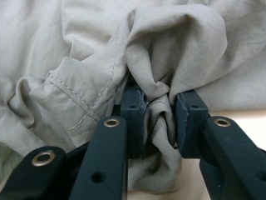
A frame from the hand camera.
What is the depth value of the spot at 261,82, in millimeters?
That's 119 mm.
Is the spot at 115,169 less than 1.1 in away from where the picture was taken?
no
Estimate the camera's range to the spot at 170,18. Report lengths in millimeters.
87 mm or so.
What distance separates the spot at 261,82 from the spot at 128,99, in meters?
Somewhere around 0.097 m.
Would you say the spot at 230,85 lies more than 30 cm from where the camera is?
no
